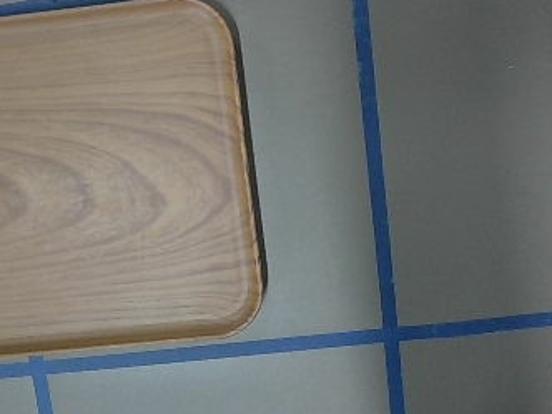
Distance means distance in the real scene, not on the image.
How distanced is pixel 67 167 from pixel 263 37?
153mm

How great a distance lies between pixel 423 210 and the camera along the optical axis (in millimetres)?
505

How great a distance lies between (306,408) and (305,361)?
0.03 metres

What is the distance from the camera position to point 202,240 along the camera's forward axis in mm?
508

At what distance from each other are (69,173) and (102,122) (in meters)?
0.04

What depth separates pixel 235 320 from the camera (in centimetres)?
51.9

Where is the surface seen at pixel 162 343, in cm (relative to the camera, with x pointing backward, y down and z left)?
(-52.5, 9.2, 7.7)

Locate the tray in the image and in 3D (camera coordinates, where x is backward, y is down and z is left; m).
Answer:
(25, 182), at (-0.500, -0.016, 0.164)

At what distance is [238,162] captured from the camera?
496 mm

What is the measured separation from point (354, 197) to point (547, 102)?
0.440 ft

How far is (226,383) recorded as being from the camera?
0.53 m

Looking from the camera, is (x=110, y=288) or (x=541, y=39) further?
(x=110, y=288)

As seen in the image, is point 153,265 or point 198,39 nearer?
point 198,39

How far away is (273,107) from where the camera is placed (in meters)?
0.49

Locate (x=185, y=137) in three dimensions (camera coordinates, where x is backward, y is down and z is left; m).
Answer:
(-0.492, -0.045, 0.058)

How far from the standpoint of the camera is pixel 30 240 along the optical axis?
509 millimetres

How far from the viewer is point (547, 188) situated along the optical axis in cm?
50.2
